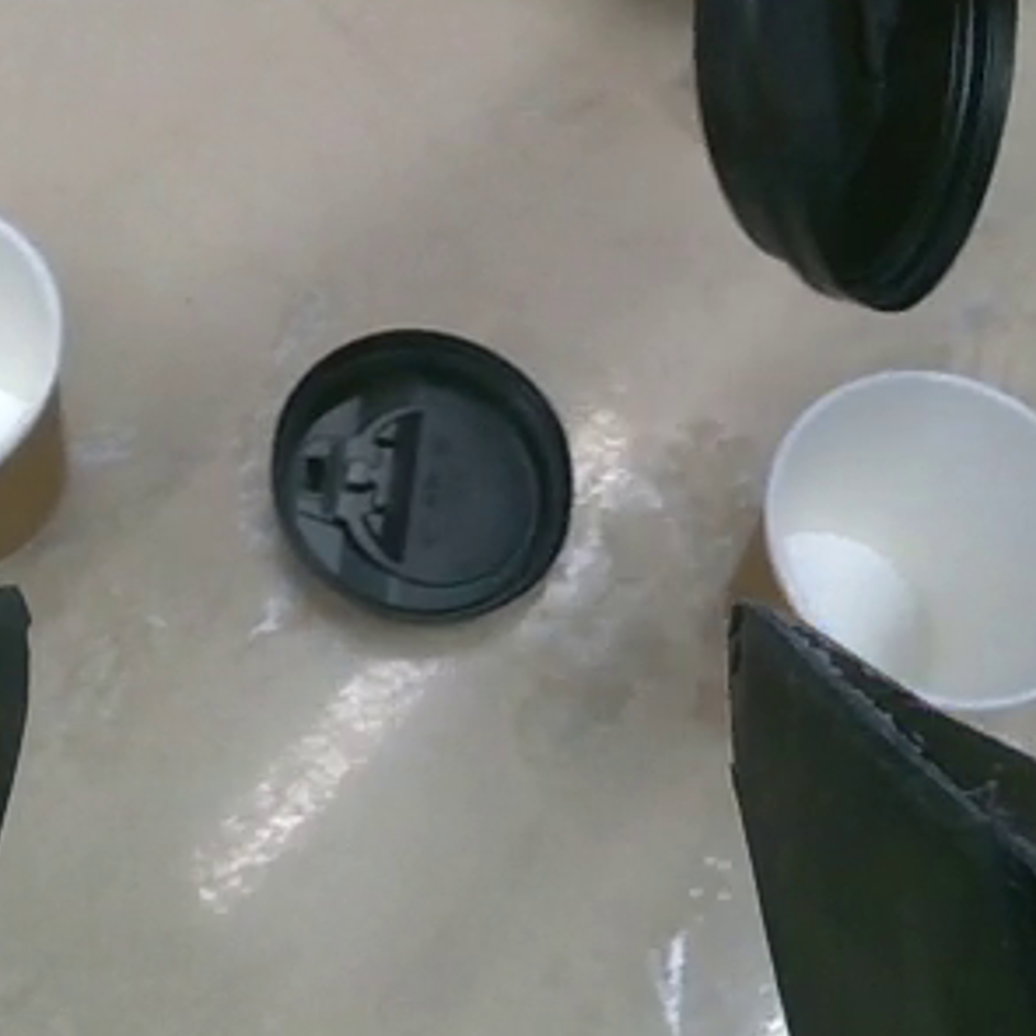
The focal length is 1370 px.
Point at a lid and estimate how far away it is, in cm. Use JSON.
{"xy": [418, 467], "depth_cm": 41.7}
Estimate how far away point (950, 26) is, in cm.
23.7
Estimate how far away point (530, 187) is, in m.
0.474
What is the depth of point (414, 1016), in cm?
35.9
